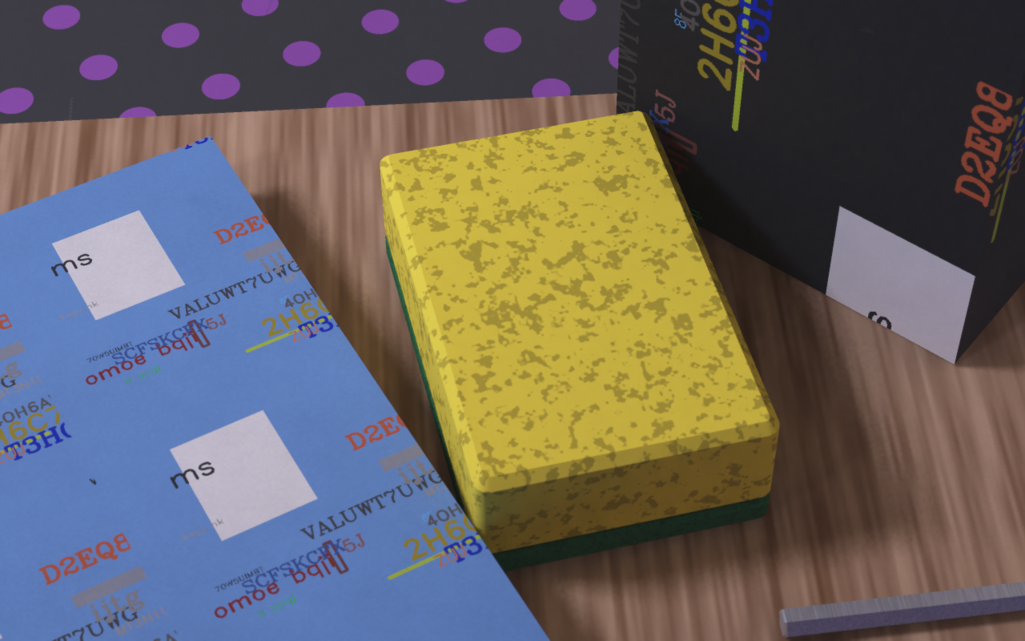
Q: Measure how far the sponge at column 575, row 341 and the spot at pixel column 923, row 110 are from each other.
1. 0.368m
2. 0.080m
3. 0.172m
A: 2.
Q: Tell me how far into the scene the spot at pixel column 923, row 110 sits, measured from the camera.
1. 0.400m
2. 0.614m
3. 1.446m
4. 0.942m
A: 1.
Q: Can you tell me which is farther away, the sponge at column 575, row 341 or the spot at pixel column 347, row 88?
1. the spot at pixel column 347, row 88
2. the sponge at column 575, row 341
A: 1.
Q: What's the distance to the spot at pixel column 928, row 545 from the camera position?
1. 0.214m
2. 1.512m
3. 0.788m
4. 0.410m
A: 4.
